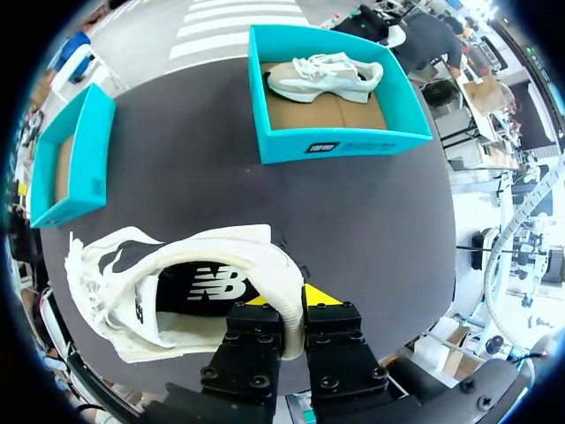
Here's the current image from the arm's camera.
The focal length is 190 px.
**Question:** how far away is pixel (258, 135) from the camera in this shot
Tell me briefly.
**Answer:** The distance from the camera to pixel (258, 135) is 33.7 centimetres.

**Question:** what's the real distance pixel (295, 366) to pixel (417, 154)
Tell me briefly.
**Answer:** The distance from pixel (295, 366) to pixel (417, 154) is 71.2 centimetres.

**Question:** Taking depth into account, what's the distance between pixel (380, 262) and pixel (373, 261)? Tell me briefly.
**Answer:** Pixel (380, 262) and pixel (373, 261) are 2.5 centimetres apart.

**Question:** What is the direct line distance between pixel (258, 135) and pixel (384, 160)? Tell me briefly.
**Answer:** Between pixel (258, 135) and pixel (384, 160), the distance is 32.4 centimetres.

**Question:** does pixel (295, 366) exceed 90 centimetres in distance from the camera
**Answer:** No.

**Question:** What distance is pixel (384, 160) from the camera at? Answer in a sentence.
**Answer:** As far as I can tell, pixel (384, 160) is 43.5 centimetres from the camera.

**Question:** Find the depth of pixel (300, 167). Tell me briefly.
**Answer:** Looking through the camera, pixel (300, 167) is about 38.3 centimetres away.

